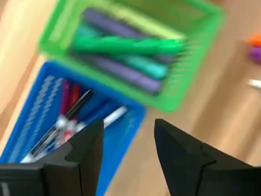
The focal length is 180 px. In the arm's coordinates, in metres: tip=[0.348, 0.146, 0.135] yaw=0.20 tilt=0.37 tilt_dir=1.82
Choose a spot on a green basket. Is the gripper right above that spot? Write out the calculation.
Green basket: at (177, 93)
Where the gripper would land: (126, 114)
Error right in the picture ≈ 0.050 m
Error up in the picture ≈ 0.022 m
Picture right, in the arm's axes = (cos(yaw), sin(yaw)) = (cos(0.20), sin(0.20)) = (0.980, 0.199)
Picture up, in the arm's axes = (-sin(yaw), cos(yaw)) = (-0.199, 0.980)
Move = error right × picture right + error up × picture up = 0.050 × (0.980, 0.199) + 0.022 × (-0.199, 0.980) = (0.045, 0.032) m
Target = tip + move = (0.348, 0.146) + (0.045, 0.032) = (0.393, 0.178) m
Distance to move = √(0.045² + 0.032²) = 0.055 m
Lined up (within 0.02 m)? 0.055 ≥ 0.02, so no
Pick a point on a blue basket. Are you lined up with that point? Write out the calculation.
Blue basket: at (55, 131)
Where the gripper would land: (126, 114)
Error right in the picture ≈ -0.086 m
Error up in the picture ≈ -0.021 m
Picture right, in the arm's axes = (cos(yaw), sin(yaw)) = (cos(0.20), sin(0.20)) = (0.980, 0.199)
Picture up, in the arm's axes = (-sin(yaw), cos(yaw)) = (-0.199, 0.980)
Move = error right × picture right + error up × picture up = -0.086 × (0.980, 0.199) + (-0.021) × (-0.199, 0.980) = (-0.080, -0.038) m
Target = tip + move = (0.348, 0.146) + (-0.080, -0.038) = (0.268, 0.108) m
Distance to move = √((-0.080)² + (-0.038)²) = 0.089 m
Lined up (within 0.02 m)? 0.089 ≥ 0.02, so no
